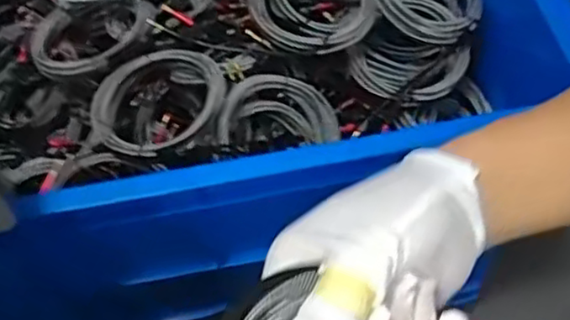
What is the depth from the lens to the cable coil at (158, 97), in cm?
71.4
